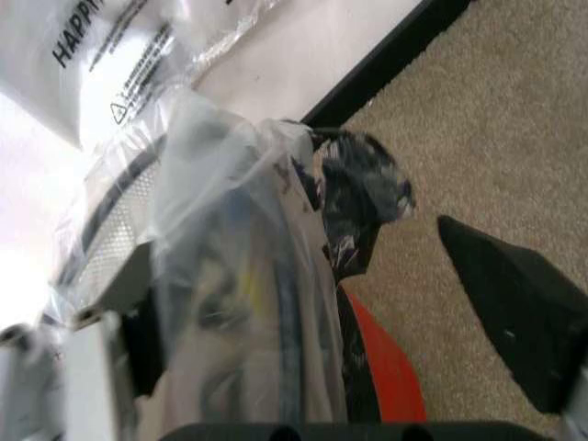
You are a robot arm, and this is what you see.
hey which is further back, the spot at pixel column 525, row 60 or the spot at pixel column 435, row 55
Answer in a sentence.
In terms of distance to the camera, between the spot at pixel column 525, row 60 and the spot at pixel column 435, row 55 the larger belongs to the spot at pixel column 435, row 55.

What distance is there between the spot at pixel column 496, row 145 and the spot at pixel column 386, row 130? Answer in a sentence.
distance from the spot at pixel column 496, row 145 to the spot at pixel column 386, row 130 is roughly 13.2 centimetres

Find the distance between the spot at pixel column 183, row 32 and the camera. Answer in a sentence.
The image puts the spot at pixel column 183, row 32 at a depth of 31.0 centimetres.

